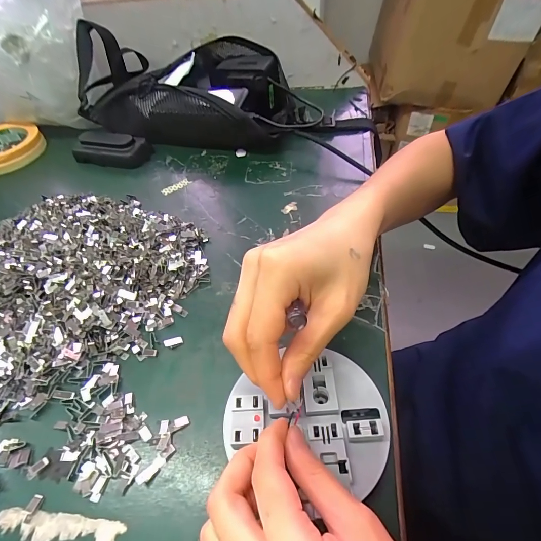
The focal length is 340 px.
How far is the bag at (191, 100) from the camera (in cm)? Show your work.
Edge pixels: (78, 80), (295, 104)
True span ≈ 30.4 cm
Span in pixels = √((295 − 78)² + (104 − 80)²) = 218 px
Depth = focal length × true span ÷ span in pixels = 340 × 30.4 ÷ 218 = 47.4 cm
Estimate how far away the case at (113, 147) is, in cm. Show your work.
Edge pixels: (74, 146), (150, 158)
True span ≈ 10.3 cm
Span in pixels = √((150 − 74)² + (158 − 146)²) = 77 px
Depth = focal length × true span ÷ span in pixels = 340 × 10.3 ÷ 77 = 45.5 cm
